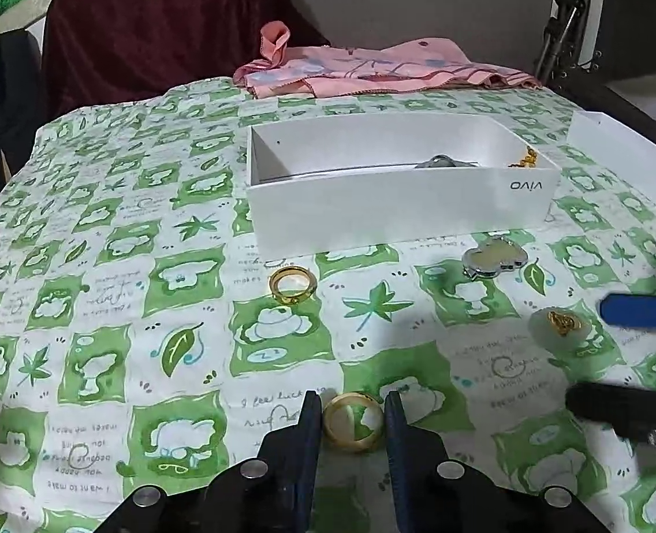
In this picture, how far from the camera is the spot at (394, 307) in inches? Round it. Spell it out. six inches
Camera distance of the spot at (55, 406) in inches? Round it. Spell it out. five inches
Judging from the image, how far is the spot at (394, 307) from the spot at (633, 347) in inches? Round it. Spell it out. five inches
What is the direct line distance between the spot at (55, 406) and the spot at (565, 60) in inches? Round it. Spell it out. forty-one inches
Please report the distance between the lens and the spot at (62, 394). Answer in inches. Round it. Spell it out. five inches
